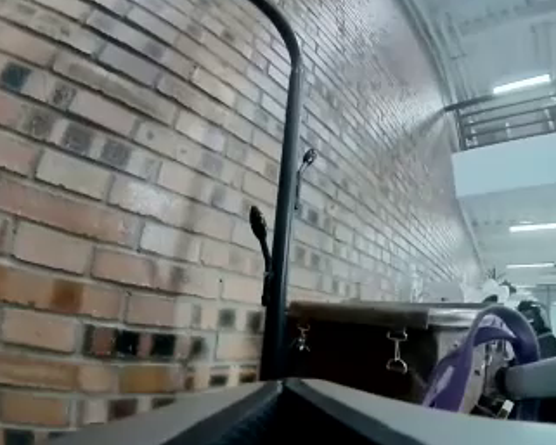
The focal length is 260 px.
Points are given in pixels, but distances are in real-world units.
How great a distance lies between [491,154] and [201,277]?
3958 millimetres

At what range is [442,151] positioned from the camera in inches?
102.47

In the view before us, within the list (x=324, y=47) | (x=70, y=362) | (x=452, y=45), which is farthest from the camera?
(x=452, y=45)

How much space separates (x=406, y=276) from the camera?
50.06 inches

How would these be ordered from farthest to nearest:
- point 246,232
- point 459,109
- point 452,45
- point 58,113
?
point 452,45 > point 459,109 > point 246,232 > point 58,113

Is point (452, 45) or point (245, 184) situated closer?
point (245, 184)

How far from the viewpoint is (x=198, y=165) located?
524 mm

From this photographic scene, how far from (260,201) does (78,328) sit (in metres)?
0.452

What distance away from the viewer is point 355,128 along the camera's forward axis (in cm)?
106.0

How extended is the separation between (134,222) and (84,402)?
1.017 feet

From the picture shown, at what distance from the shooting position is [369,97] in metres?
1.242

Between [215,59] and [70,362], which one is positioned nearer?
[70,362]

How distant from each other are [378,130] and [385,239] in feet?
1.826

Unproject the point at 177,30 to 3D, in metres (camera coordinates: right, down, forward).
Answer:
(-0.230, -0.447, 0.523)

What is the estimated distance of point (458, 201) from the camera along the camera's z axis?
301.8 centimetres

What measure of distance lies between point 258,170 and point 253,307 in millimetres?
327

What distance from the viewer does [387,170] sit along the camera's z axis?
1.247 m

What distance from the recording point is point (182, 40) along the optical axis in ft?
1.739

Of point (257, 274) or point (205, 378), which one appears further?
point (257, 274)

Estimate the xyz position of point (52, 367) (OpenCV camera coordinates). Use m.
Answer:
(-0.342, 0.207, 0.286)

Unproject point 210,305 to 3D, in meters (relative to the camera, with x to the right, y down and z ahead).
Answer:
(-0.135, 0.163, 0.493)

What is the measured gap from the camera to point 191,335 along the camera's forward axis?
45.4 cm

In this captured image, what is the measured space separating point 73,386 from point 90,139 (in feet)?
1.311
